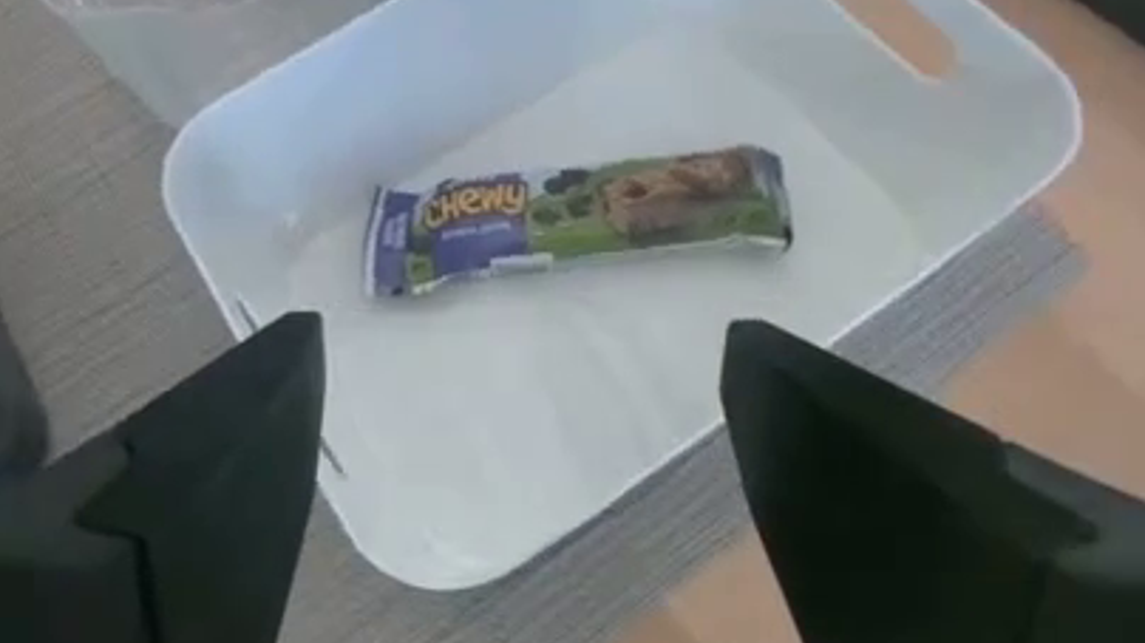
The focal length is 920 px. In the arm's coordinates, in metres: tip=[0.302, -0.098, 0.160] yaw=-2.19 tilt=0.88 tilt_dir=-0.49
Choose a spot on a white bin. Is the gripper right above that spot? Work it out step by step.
White bin: at (953, 137)
Where the gripper would land: (571, 584)
Error right in the image ≈ 0.115 m
Error up in the image ≈ 0.110 m
Image right, in the arm's axes = (cos(yaw), sin(yaw)) = (cos(-2.19), sin(-2.19)) = (-0.580, -0.814)
Image up, in the arm's axes = (-sin(yaw), cos(yaw)) = (0.814, -0.580)
Move = error right × image right + error up × image up = 0.115 × (-0.580, -0.814) + 0.110 × (0.814, -0.580) = (0.023, -0.157) m
Target = tip + move = (0.302, -0.098) + (0.023, -0.157) = (0.325, -0.255) m
Distance to move = √(0.023² + (-0.157)²) = 0.159 m
Lined up (within 0.02 m)? 0.159 ≥ 0.02, so no
